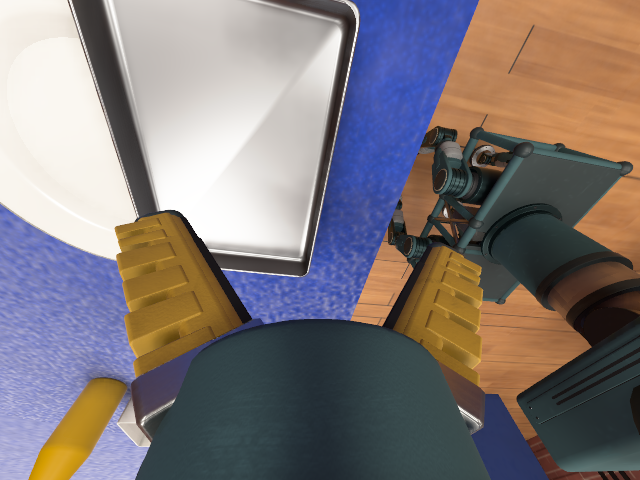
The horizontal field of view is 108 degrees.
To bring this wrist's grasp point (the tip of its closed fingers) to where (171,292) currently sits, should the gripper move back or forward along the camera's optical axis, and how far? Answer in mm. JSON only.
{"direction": "back", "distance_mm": 53}

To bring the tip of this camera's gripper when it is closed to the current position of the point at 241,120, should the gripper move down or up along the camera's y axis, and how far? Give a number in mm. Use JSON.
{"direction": "up", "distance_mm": 101}

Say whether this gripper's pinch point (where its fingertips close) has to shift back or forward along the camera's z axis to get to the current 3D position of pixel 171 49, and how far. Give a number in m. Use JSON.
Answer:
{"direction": "forward", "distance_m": 0.040}

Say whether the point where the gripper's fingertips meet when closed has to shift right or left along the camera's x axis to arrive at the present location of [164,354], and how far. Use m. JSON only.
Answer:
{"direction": "left", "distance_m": 0.030}

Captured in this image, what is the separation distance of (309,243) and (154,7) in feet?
0.677

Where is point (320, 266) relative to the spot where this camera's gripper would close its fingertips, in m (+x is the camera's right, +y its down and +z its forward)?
(0.005, 0.030, 0.197)

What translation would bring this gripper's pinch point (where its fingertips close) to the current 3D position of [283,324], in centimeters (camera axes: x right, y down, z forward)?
(-0.2, 1.0, -7.3)

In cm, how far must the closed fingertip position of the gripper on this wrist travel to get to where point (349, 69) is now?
12.1

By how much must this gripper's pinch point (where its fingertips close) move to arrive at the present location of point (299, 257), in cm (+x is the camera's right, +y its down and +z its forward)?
(-1.9, 1.4, 15.1)

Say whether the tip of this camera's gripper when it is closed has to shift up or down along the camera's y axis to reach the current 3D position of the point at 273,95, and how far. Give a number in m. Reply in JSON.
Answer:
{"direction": "up", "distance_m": 0.116}

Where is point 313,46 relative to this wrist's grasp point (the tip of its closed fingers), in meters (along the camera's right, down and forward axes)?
(0.000, -0.140, 0.042)

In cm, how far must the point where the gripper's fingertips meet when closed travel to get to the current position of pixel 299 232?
13.3

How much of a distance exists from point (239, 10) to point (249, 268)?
20.5 cm

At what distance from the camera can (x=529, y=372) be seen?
227.2 cm

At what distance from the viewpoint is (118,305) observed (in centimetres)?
34.4

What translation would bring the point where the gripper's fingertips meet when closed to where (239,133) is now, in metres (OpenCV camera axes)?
(-0.061, -0.093, 0.072)

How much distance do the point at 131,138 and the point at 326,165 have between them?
155 millimetres

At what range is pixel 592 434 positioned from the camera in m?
0.308

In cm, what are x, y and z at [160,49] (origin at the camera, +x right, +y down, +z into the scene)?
(-10.8, -12.9, 15.7)

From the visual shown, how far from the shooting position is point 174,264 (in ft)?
0.241
